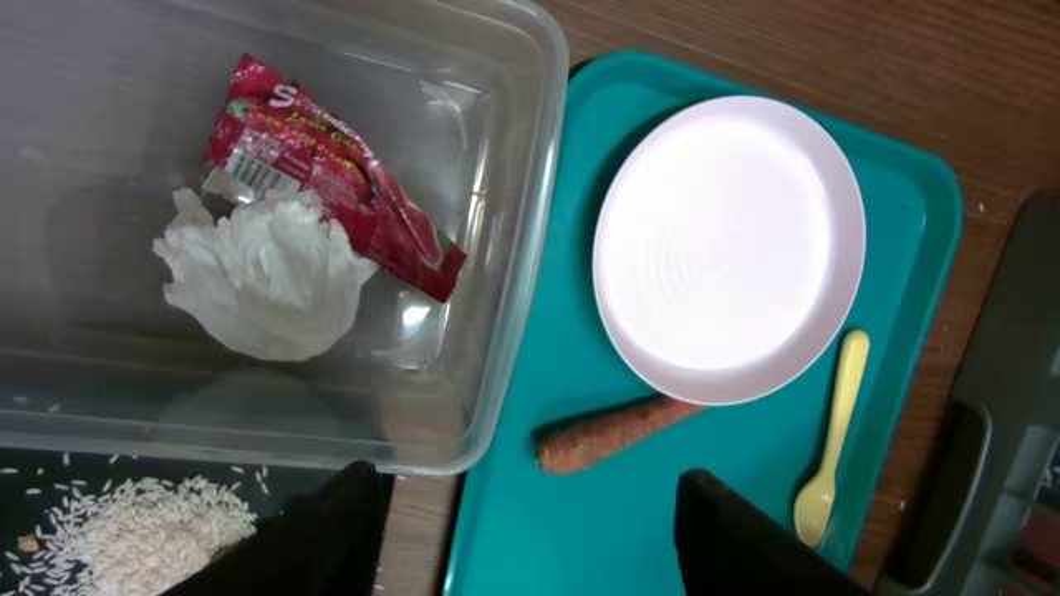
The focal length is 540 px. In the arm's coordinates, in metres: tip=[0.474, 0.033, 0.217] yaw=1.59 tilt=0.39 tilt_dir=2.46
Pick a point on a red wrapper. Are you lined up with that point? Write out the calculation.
Red wrapper: at (285, 148)
Going straight down, the gripper lands at: (429, 299)
Error right in the image ≈ -0.069 m
Error up in the image ≈ 0.078 m
Image right, in the arm's axes = (cos(yaw), sin(yaw)) = (cos(1.59), sin(1.59)) = (-0.019, 1.000)
Image up, in the arm's axes = (-sin(yaw), cos(yaw)) = (-1.000, -0.019)
Move = error right * image right + error up * image up = -0.069 * (-0.019, 1.000) + 0.078 * (-1.000, -0.019) = (-0.077, -0.070) m
Target = tip + move = (0.474, 0.033) + (-0.077, -0.070) = (0.397, -0.037) m
Length of the move = sqrt((-0.077)^2 + (-0.070)^2) = 0.104 m
Lined up (within 0.02 m)? 0.104 >= 0.02, so no
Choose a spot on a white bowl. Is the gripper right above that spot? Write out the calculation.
White bowl: at (731, 247)
Going straight down, the gripper lands at: (429, 299)
Error right in the image ≈ 0.191 m
Error up in the image ≈ 0.029 m
Image right, in the arm's axes = (cos(yaw), sin(yaw)) = (cos(1.59), sin(1.59)) = (-0.019, 1.000)
Image up, in the arm's axes = (-sin(yaw), cos(yaw)) = (-1.000, -0.019)
Move = error right * image right + error up * image up = 0.191 * (-0.019, 1.000) + 0.029 * (-1.000, -0.019) = (-0.033, 0.190) m
Target = tip + move = (0.474, 0.033) + (-0.033, 0.190) = (0.441, 0.223) m
Length of the move = sqrt((-0.033)^2 + 0.190^2) = 0.193 m
Lined up (within 0.02 m)? 0.193 >= 0.02, so no
